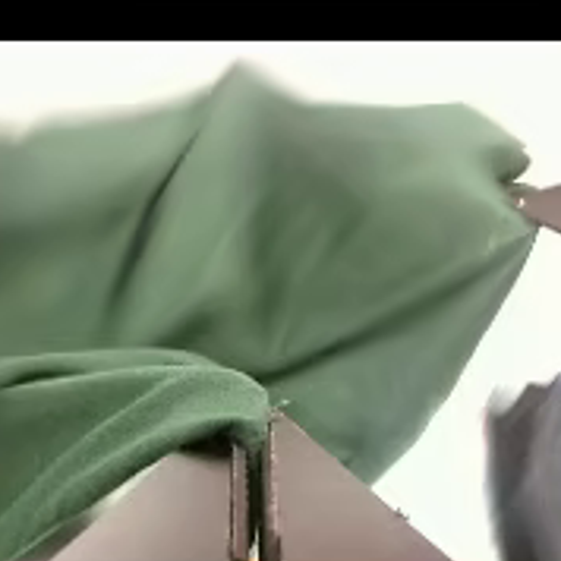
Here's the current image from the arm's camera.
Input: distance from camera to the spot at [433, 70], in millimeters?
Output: 597 millimeters
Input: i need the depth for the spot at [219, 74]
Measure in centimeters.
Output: 41.7 centimeters
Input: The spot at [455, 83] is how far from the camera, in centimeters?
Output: 62.1 centimeters
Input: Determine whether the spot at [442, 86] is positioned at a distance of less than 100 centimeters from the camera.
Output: Yes
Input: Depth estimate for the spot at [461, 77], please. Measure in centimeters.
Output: 63.0 centimeters
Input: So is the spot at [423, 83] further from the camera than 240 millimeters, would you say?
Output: Yes
